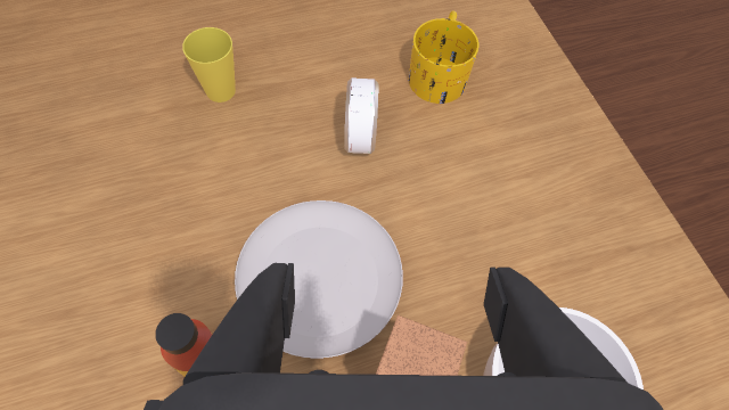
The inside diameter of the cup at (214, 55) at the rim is 5 centimetres.
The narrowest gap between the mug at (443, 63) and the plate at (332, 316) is 19 centimetres.
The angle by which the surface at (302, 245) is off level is 0°.
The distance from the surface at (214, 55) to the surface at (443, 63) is 29 centimetres.
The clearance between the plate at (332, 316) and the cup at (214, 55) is 18 centimetres.
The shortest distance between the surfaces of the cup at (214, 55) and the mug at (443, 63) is 21 centimetres.
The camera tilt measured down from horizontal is 61°.
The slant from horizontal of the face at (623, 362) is 86°.
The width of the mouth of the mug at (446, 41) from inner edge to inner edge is 7 centimetres.
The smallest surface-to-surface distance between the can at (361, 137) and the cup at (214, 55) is 14 centimetres.
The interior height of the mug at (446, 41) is 6 centimetres.
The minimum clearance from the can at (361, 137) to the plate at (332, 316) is 6 centimetres.
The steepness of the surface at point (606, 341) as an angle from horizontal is 86°.
